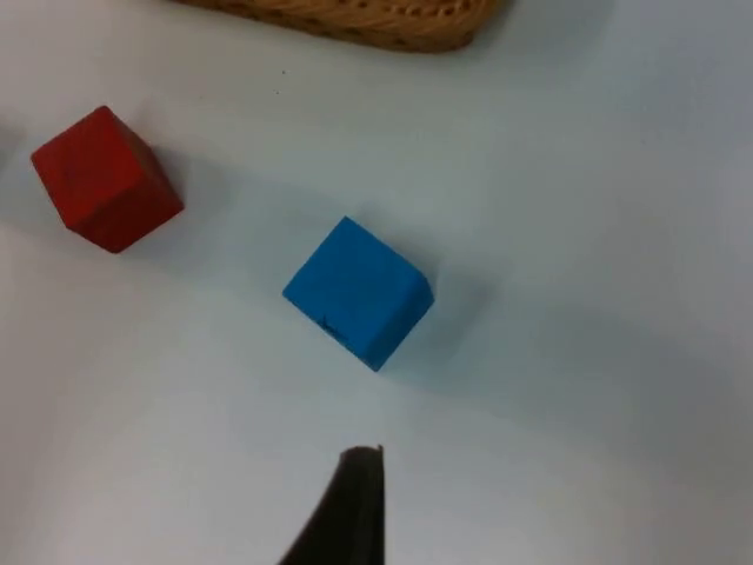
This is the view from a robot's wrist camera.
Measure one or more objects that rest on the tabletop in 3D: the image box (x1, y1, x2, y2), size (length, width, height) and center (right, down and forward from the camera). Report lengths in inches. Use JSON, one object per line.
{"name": "blue cube", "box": [284, 218, 434, 371], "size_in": [2.1, 1.9, 1.9], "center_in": [-0.2, 0.3, 14.0]}
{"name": "red cube", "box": [32, 107, 184, 253], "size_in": [2.1, 2.0, 1.9], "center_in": [-5.6, -2.1, 15.6]}

